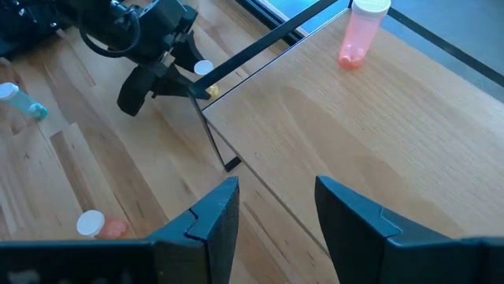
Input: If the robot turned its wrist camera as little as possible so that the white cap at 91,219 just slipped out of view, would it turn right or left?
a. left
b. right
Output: b. right
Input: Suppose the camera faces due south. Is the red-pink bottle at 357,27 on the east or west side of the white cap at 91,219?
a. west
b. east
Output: a. west
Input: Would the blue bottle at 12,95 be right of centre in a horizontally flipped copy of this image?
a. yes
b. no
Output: a. yes
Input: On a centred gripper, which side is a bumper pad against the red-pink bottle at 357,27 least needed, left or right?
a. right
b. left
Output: b. left
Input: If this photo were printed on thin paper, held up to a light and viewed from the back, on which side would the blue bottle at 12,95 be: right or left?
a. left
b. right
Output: b. right
